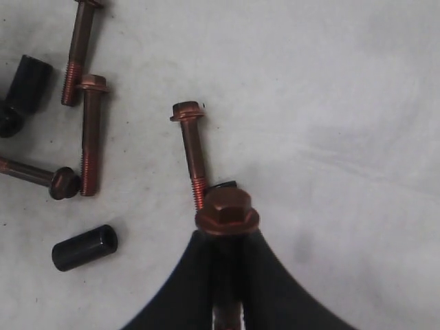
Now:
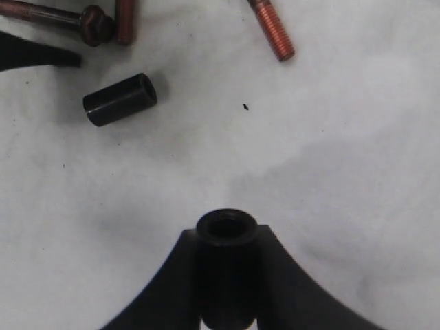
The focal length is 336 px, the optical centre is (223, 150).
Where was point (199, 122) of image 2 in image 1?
[155, 262]
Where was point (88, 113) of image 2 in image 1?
[54, 263]
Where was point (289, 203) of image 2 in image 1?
out of view
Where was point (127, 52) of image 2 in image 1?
[91, 200]
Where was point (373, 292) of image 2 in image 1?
out of view
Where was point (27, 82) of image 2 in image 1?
[4, 224]
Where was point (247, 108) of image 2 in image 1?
hidden
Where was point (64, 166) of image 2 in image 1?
[36, 299]
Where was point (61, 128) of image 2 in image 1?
[33, 266]
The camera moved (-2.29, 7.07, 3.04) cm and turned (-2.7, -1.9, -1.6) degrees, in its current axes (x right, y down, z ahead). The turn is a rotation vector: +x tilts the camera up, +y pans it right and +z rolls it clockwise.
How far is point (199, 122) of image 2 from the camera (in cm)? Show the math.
In image 1: (155, 262)
Lens distortion: small
With the camera's turn undone = (155, 262) rotated by (2.7, 1.9, 1.6) degrees = (165, 242)
Shift in y = 242 − 122 = 120 px
Pixels from centre = 242 − 150 = 92 px
Depth = (focal length × move down − pixels from centre × move ahead) ÷ shift = (336 × 7.07 − 92 × 3.04) ÷ 120 = (2375.52 − 279.68) ÷ 120 = 2095.84 ÷ 120 = 17.5 cm
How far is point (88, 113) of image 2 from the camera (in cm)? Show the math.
In image 1: (54, 263)
Lens distortion: small
With the camera's turn undone = (54, 263) rotated by (2.7, 1.9, 1.6) degrees = (67, 240)
Shift in y = 240 − 113 = 127 px
Pixels from centre = 240 − 150 = 90 px
Depth = (focal length × move down − pixels from centre × move ahead) ÷ shift = (336 × 7.07 − 90 × 3.04) ÷ 127 = (2375.52 − 273.6) ÷ 127 = 2101.92 ÷ 127 = 16.6 cm
